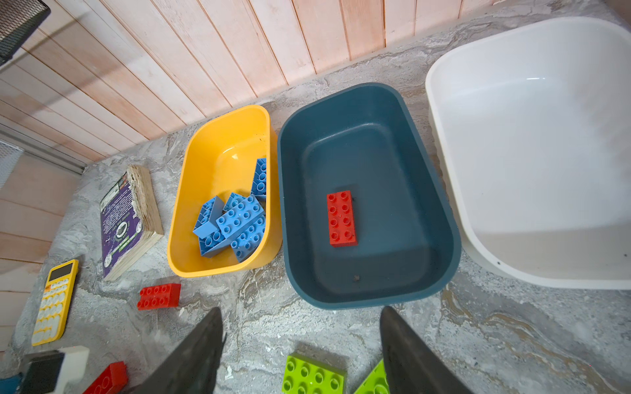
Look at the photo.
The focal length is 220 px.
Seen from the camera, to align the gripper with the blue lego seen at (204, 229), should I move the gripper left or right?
left
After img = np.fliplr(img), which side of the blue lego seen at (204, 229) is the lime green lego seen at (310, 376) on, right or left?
left
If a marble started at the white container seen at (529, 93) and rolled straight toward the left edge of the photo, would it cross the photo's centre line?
yes
